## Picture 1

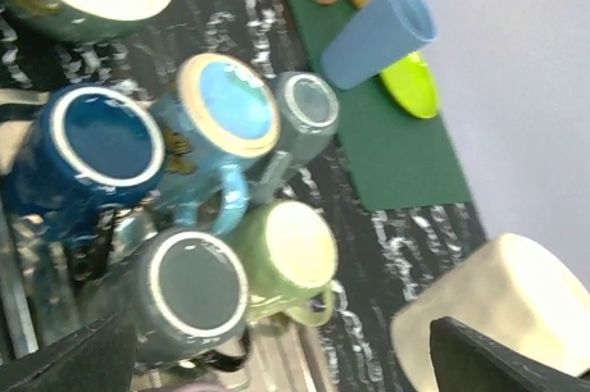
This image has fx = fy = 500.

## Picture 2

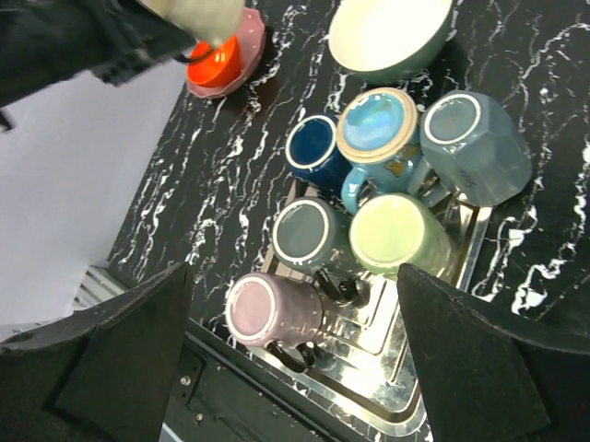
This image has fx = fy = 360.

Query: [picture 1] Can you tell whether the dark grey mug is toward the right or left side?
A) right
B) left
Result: B)
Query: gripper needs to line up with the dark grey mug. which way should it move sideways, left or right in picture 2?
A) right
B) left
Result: A)
